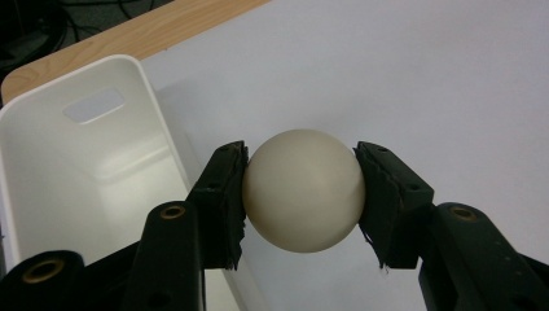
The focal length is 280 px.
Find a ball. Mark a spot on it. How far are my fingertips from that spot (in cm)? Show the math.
Where the fingertips would meet: at (298, 174), depth ≈ 11.4 cm
Ball: at (303, 188), depth ≈ 8.3 cm
Forward = object depth − fingertip depth = 8.3 − 11.4 = -3.1 cm
Right of the fingertips ≈ -0.1 cm
Down from the fingertips ≈ 0.2 cm
Straight-line distance = √(forward² + right² + down²) = √((-3.1)² + (-0.1)² + 0.2²) = 3.1 cm
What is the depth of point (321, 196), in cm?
8.2
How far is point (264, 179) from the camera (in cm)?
8.8
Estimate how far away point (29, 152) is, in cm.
18.9
